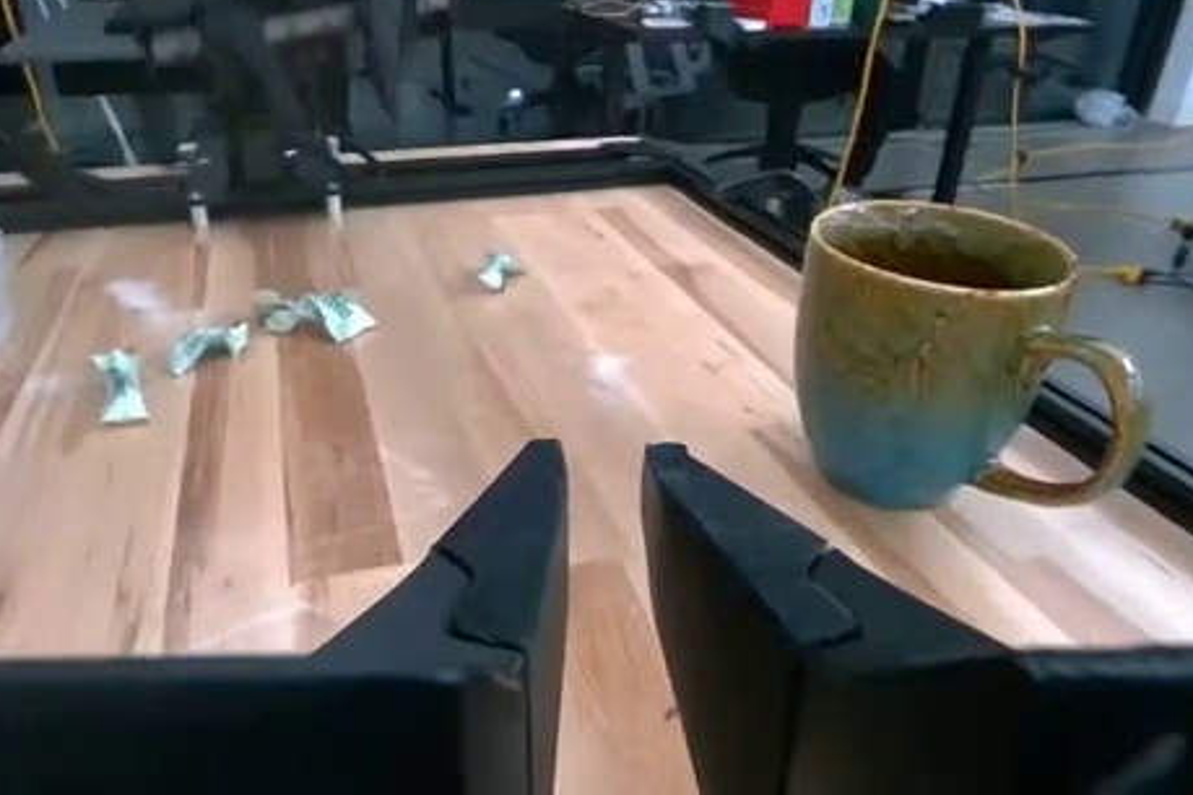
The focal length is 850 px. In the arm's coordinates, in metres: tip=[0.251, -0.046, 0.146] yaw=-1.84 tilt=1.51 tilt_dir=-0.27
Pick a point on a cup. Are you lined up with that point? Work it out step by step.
Cup: pixel (978, 302)
Going straight down, the gripper lands: below the image
Gap right in the image ≈ 0.144 m
Gap up in the image ≈ 0.181 m
Image right, in the arm's axes = (cos(yaw), sin(yaw)) = (cos(-1.84), sin(-1.84)) = (-0.266, -0.964)
Image up, in the arm's axes = (-sin(yaw), cos(yaw)) = (0.964, -0.266)
Move = gap right × image right + gap up × image up = 0.144 × (-0.266, -0.964) + 0.181 × (0.964, -0.266) = (0.136, -0.187) m
New position = tip + move = (0.251, -0.046) + (0.136, -0.187) = (0.387, -0.233) m
Length of the move = √(0.136² + (-0.187)²) = 0.231 m
Lined up (within 0.02 m)? 0.231 ≥ 0.02, so no
